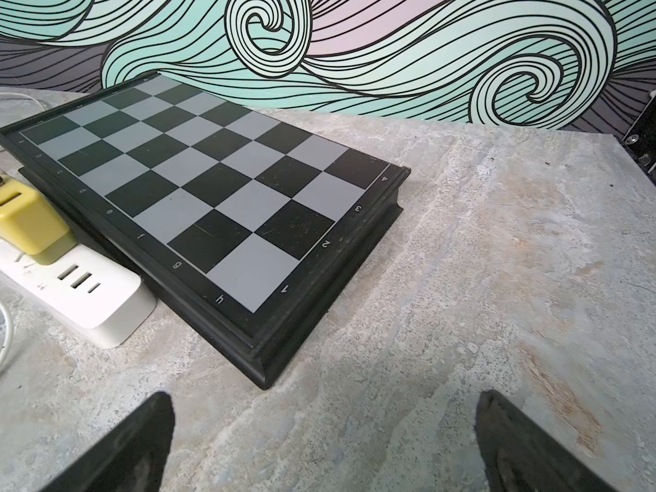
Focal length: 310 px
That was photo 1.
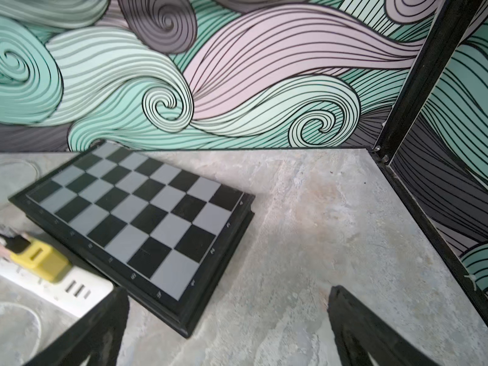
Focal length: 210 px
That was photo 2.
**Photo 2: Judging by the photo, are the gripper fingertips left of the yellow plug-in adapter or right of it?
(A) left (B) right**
B

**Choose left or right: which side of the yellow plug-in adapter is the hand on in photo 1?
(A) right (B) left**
A

